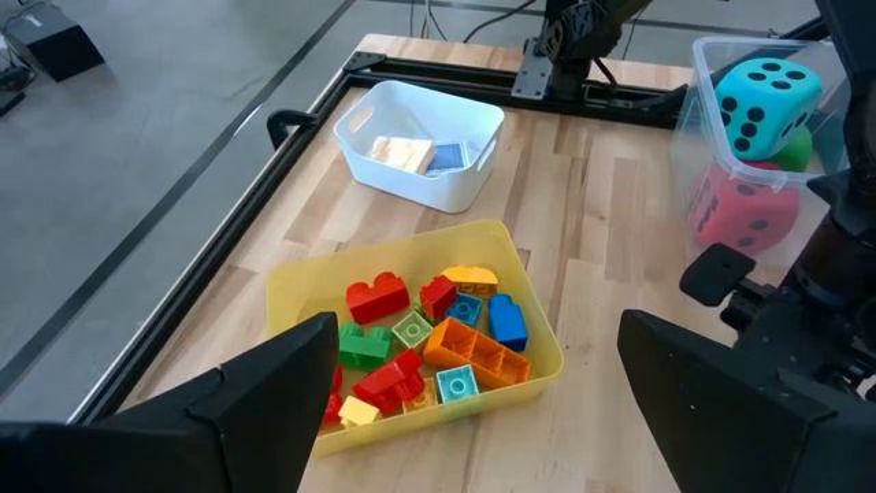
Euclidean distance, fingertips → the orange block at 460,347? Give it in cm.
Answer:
31.4 cm.
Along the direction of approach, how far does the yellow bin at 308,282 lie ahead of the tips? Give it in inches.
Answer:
13.6 in in the pointing direction.
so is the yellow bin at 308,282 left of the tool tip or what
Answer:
Yes.
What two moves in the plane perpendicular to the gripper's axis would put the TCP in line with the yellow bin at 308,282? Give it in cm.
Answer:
The in-plane displacement from the gripper axis to the yellow bin at 308,282 amounts to 15.6 cm to the left and 14.2 cm down.
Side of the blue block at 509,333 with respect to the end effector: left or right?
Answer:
Right, as far as I can tell.
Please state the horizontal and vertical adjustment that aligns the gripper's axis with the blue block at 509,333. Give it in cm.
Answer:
To line the gripper up with the blue block at 509,333 in its own frame, it should move 5.5 cm to the right and 16.9 cm down.
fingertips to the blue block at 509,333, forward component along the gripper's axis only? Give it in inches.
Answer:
Roughly 11.2 in ahead of the tips.
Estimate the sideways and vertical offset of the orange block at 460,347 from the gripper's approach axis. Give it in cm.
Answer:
Shift 0.6 cm to the right and 17.1 cm down.
